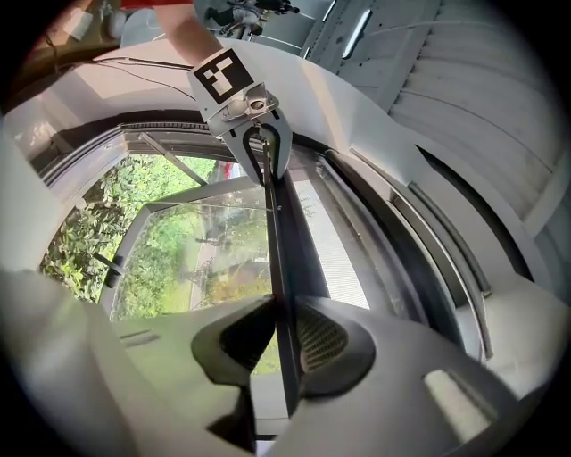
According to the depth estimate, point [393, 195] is 71.4 centimeters from the camera.
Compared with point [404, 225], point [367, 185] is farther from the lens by 8.1 centimeters.
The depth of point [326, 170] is 41.9 centimeters.
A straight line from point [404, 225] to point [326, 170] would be 29.2 centimeters long.
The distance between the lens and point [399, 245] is 20.4 centimeters.
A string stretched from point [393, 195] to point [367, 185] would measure 64.8 centimeters.
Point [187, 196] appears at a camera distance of 46.3 centimeters.
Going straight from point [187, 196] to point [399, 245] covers 66.8 centimeters.
